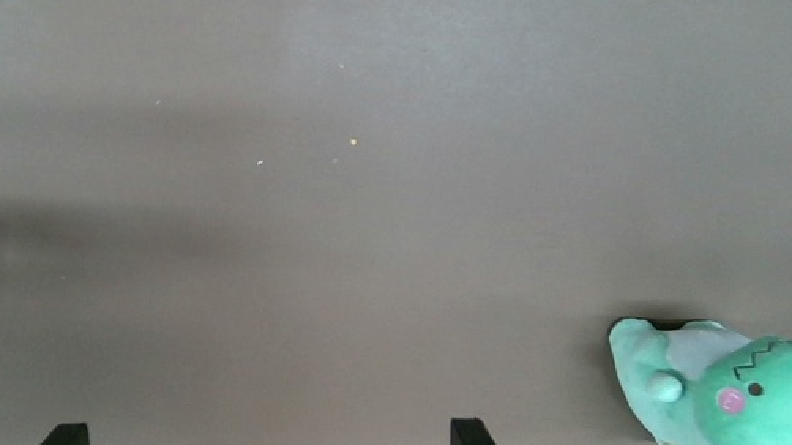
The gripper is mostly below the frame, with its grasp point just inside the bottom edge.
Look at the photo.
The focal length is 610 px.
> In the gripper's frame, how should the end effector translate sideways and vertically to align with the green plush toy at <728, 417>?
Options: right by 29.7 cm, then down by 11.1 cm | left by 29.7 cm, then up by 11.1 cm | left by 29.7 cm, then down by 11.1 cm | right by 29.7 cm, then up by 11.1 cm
right by 29.7 cm, then down by 11.1 cm
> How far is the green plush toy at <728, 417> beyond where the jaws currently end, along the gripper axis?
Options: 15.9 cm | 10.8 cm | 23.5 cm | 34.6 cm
23.5 cm
